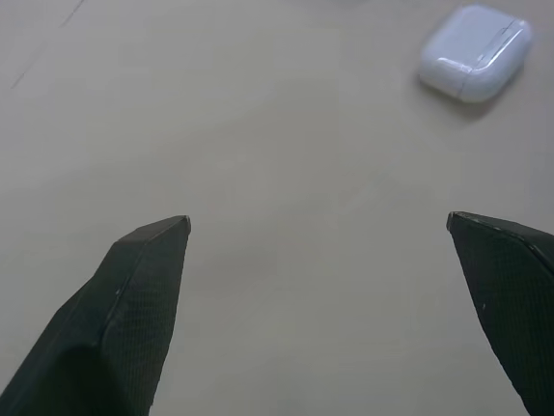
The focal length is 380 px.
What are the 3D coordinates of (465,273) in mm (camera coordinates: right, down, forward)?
(45, 16, 91)

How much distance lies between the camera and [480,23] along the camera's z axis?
0.681ft

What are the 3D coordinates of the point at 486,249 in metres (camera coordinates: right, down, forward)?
(0.046, 0.009, 0.083)

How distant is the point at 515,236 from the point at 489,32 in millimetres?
179

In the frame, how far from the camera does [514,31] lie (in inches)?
7.98

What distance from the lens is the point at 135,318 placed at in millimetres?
65

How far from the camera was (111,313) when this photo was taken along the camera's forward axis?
0.06 m

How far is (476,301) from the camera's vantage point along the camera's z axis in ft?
0.28

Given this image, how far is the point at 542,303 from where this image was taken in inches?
2.58

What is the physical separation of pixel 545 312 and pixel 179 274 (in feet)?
0.25

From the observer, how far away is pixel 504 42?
0.658ft

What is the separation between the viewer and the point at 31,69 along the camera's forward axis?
1.066 feet

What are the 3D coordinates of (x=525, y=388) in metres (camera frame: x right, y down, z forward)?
(0.045, 0.033, 0.069)

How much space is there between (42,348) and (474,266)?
3.43 inches

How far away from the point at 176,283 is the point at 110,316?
30 mm

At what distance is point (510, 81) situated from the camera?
205 mm

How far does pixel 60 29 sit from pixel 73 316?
36.6 cm
